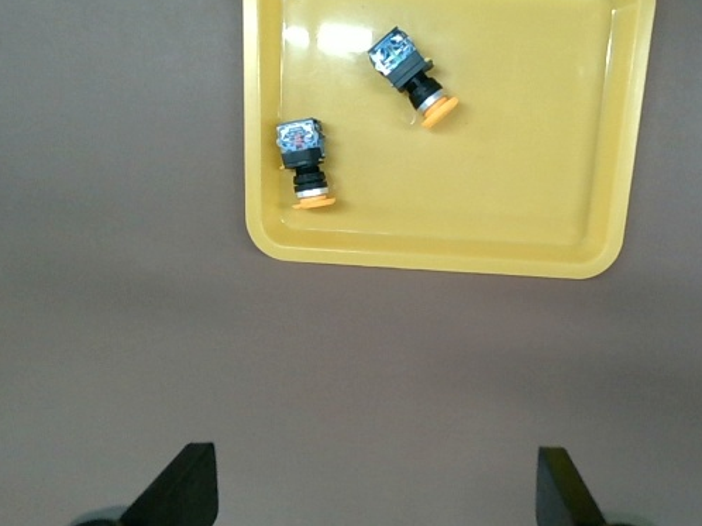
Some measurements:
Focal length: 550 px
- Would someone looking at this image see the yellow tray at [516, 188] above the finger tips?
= yes
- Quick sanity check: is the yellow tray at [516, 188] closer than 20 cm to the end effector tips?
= no
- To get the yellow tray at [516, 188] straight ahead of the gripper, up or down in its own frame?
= up
